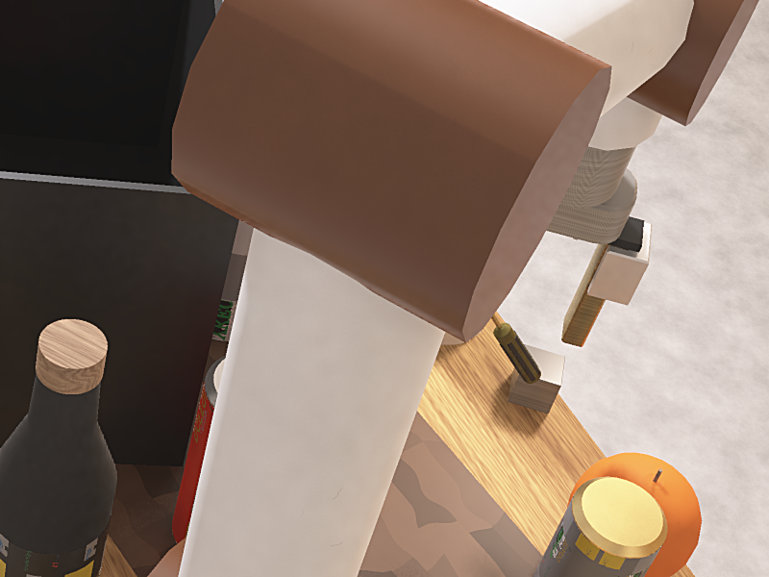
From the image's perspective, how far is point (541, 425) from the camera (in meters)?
1.05

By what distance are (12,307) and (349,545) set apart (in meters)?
0.33

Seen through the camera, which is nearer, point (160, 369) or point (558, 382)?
point (160, 369)

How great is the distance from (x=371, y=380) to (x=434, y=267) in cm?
8.0

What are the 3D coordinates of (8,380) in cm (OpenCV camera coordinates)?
(-21.1, 5.1, 88.1)

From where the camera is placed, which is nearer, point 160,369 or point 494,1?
point 494,1

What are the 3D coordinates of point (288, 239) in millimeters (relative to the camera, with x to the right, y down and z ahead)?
(-28, -14, 461)

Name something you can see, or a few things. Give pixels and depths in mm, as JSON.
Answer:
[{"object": "bottle", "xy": [59, 464], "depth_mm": 725}, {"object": "cube", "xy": [544, 388], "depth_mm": 1045}]

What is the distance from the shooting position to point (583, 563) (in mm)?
829

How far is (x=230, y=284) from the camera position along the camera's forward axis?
3.268 ft

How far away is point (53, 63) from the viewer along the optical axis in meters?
1.09

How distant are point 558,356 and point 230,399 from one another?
552 millimetres

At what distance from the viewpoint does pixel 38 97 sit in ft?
3.64

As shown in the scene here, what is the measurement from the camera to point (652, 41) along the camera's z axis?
24.44 inches

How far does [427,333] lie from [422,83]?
0.325 feet

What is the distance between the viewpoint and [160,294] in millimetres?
850

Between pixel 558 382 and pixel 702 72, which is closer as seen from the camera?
pixel 702 72

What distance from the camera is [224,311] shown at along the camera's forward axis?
39.86 inches
